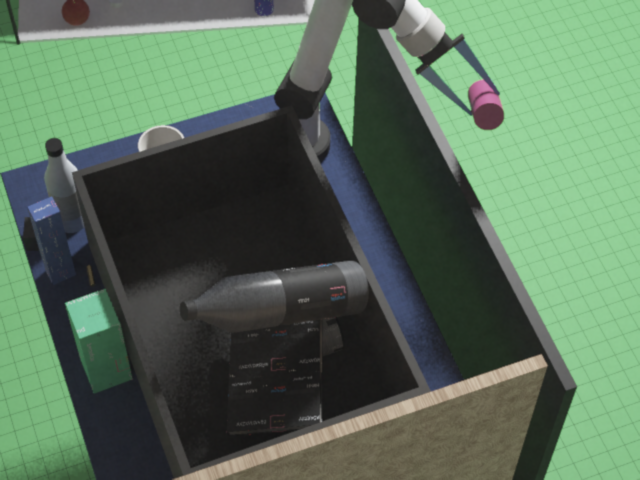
Q: What's the range from the camera to the cylinder at <485, 106>? In feet, please.
A: 7.7 feet.
Q: What's the camera depth reading for the bottle at <62, 186>? In feet, please.
A: 8.2 feet.
Q: Checking: how far is the bottle at <62, 186> from the box at <99, 340>? In feet, please.
A: 1.1 feet.
Q: Could you check if the box at <99, 340> is closer to the camera than 9 feet?
A: Yes.
